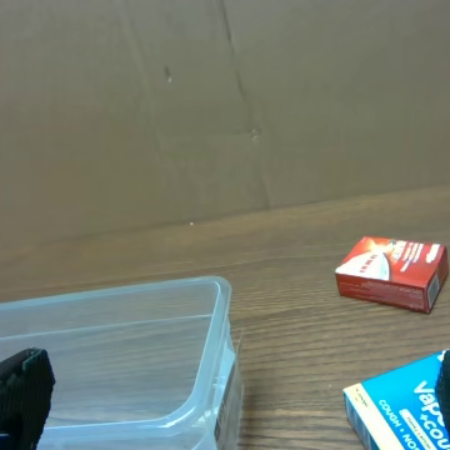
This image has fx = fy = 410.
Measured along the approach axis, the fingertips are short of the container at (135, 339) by 20.3 centimeters.
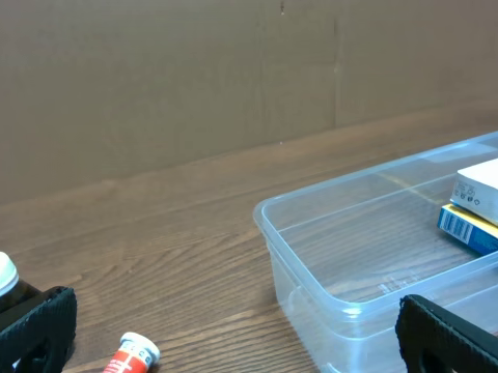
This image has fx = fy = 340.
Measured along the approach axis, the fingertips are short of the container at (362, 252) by 21.8 centimeters.
